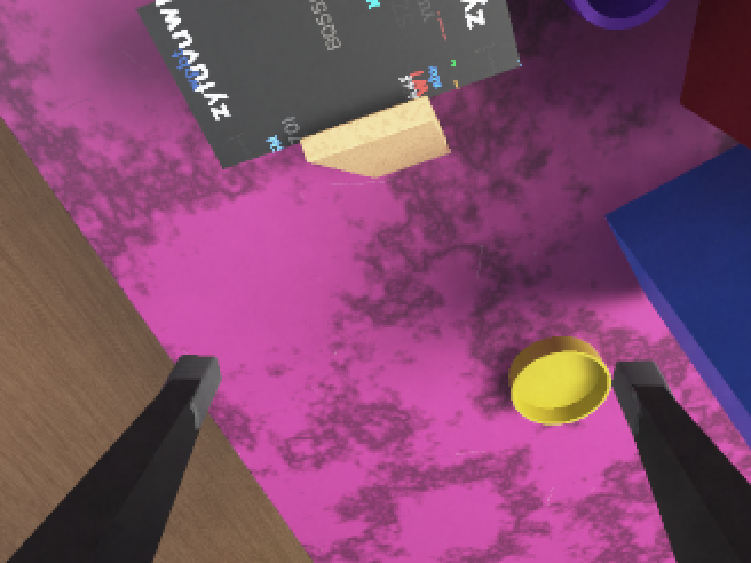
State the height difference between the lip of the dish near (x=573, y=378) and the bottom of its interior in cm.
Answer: 1.4
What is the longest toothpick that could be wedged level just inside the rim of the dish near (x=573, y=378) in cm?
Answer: 6.8
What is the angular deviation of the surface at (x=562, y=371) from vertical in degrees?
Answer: 90
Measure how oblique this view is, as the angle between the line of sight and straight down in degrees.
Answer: 34
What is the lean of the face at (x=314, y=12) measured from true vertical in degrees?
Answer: 90
